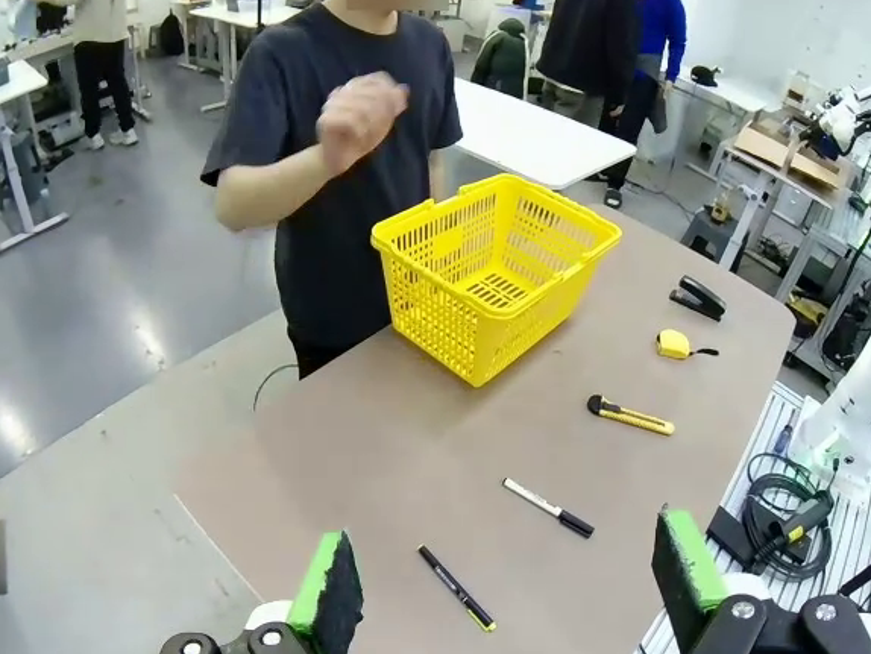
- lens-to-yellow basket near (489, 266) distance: 1.046 metres
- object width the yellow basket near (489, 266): 0.308 metres
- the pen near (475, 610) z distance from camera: 0.593 metres
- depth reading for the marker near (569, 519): 0.696 metres
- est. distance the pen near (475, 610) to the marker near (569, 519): 0.181 metres
